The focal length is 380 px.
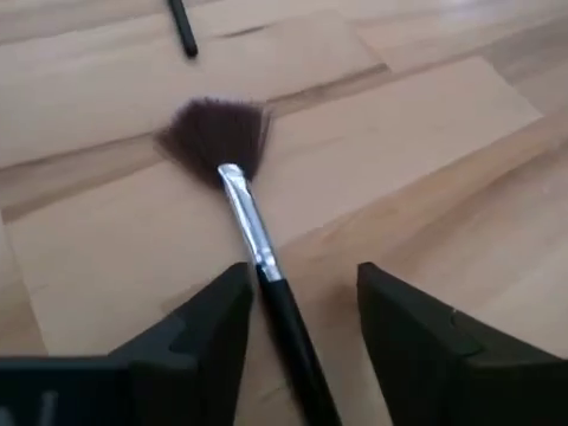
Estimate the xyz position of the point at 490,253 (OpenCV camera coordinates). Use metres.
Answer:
(0.069, 0.014, 0.131)

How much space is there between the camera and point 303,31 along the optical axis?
0.162 m

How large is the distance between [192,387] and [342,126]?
0.365 feet

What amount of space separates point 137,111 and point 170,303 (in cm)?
6.6

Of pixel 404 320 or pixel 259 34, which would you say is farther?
pixel 259 34

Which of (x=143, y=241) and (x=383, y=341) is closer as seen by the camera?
(x=383, y=341)

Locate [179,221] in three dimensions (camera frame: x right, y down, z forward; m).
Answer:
(-0.031, 0.003, 0.113)

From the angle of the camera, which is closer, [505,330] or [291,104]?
[505,330]

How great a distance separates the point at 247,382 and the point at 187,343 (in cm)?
4.2

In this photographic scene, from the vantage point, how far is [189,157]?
123 mm

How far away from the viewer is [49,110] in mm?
120

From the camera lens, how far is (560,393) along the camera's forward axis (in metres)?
0.042

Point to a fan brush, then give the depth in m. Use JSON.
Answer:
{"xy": [241, 213], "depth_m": 0.113}

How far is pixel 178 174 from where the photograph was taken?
0.119m

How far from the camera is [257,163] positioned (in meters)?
0.127

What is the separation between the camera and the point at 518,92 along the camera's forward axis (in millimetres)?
173

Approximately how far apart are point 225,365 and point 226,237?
0.046 meters

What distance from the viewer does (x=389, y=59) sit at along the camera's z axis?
165mm
